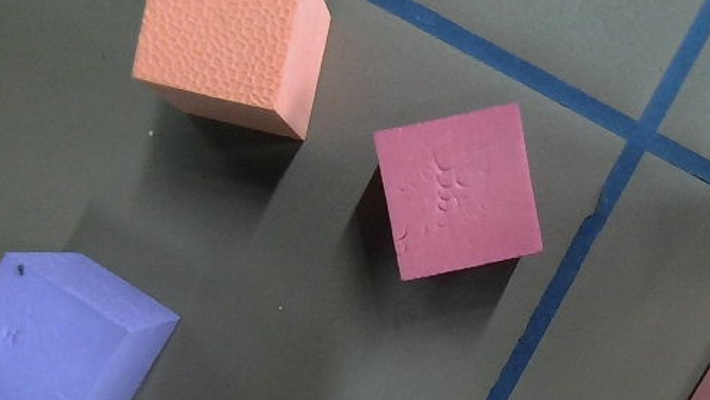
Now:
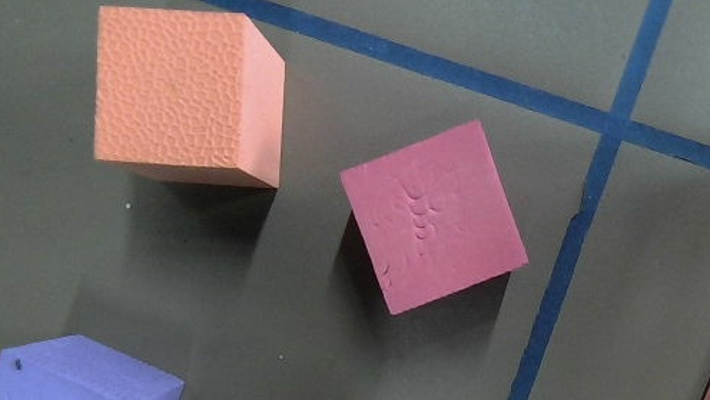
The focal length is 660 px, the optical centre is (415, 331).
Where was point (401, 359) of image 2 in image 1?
[398, 328]
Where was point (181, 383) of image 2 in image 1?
[177, 318]
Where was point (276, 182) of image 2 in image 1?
[304, 134]
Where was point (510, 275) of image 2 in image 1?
[517, 263]
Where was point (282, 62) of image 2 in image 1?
[329, 16]
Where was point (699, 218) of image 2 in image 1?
[706, 238]
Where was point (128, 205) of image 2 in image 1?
[150, 132]
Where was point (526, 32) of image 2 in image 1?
[571, 29]
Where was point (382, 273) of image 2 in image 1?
[400, 237]
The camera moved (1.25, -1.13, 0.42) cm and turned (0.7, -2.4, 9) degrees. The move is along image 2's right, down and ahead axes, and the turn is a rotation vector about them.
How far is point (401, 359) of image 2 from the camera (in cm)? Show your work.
Same point in image 1: (398, 328)
Lens distortion: small
Corrected for the turn = (398, 328) rotated by (-0.7, 2.4, -9) degrees = (426, 337)
Shift in x = 426 − 401 = 25 px
Pixels from centre = 426 − 415 = 11 px
Depth = (focal length × move right − pixels from centre × move ahead) / shift = (660 × 1.25 − 11 × 0.42) / 25 = (825 − 4.62) / 25 = 820.38 / 25 = 32.8 cm
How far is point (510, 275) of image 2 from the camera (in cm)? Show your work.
Same point in image 1: (517, 263)
Lens distortion: small
Corrected for the turn = (517, 263) rotated by (-0.7, 2.4, -9) degrees = (534, 253)
Shift in x = 534 − 510 = 24 px
Pixels from centre = 534 − 415 = 119 px
Depth = (focal length × move right − pixels from centre × move ahead) / shift = (660 × 1.25 − 119 × 0.42) / 24 = (825 − 49.98) / 24 = 775.02 / 24 = 32.3 cm
